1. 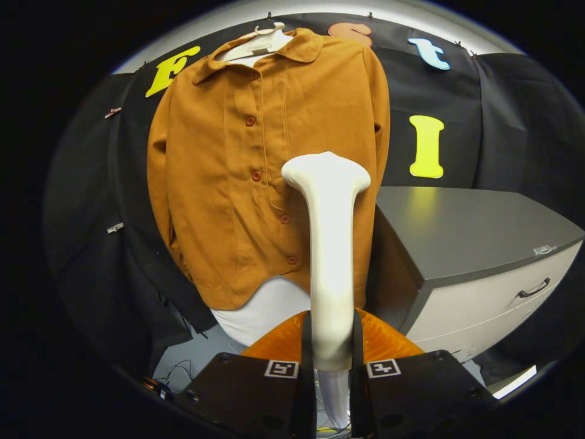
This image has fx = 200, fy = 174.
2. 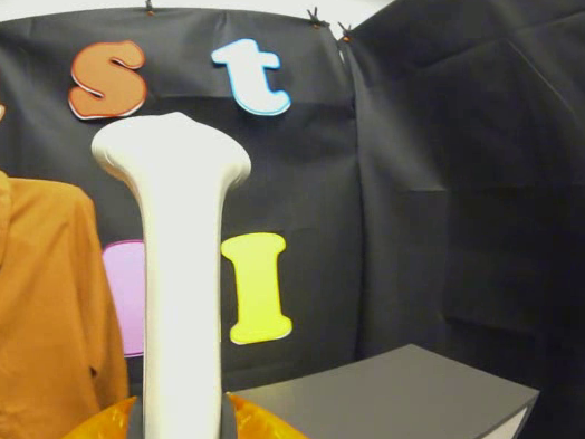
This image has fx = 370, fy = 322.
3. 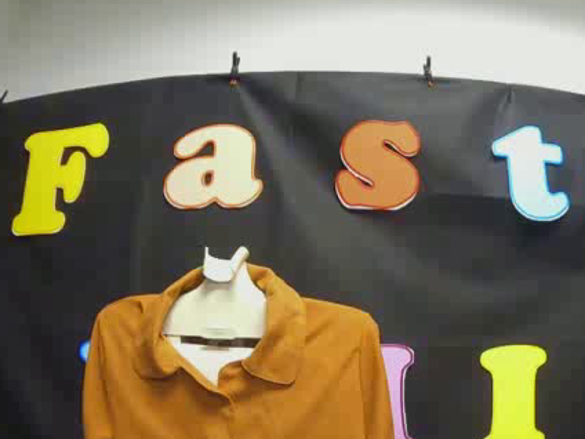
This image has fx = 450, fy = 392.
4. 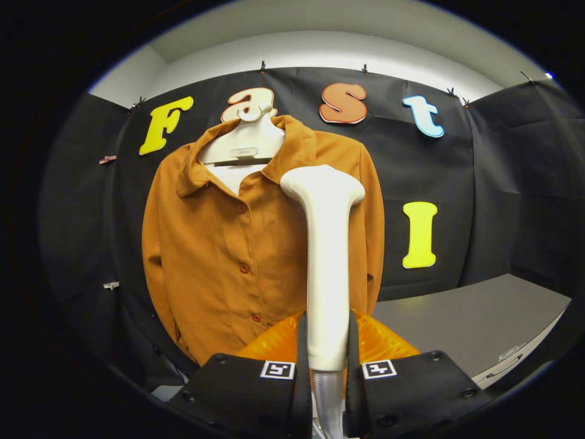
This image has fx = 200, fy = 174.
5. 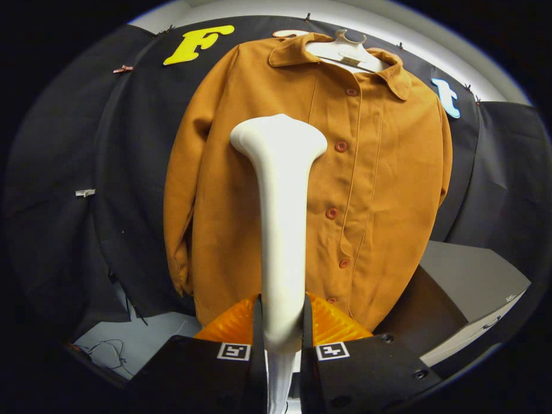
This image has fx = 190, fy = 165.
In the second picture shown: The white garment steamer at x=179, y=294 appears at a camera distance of 119 millimetres.
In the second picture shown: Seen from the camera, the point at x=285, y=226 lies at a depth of 936 millimetres.
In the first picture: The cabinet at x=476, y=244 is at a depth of 149 millimetres.
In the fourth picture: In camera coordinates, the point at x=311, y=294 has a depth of 120 millimetres.
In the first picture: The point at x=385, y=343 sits 78 millimetres from the camera.
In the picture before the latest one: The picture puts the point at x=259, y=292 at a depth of 272 millimetres.
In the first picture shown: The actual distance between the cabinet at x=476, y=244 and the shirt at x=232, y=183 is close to 346 millimetres.
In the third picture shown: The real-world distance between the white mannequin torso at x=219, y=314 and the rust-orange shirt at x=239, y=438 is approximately 185 millimetres.
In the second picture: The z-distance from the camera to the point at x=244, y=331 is 862 millimetres.
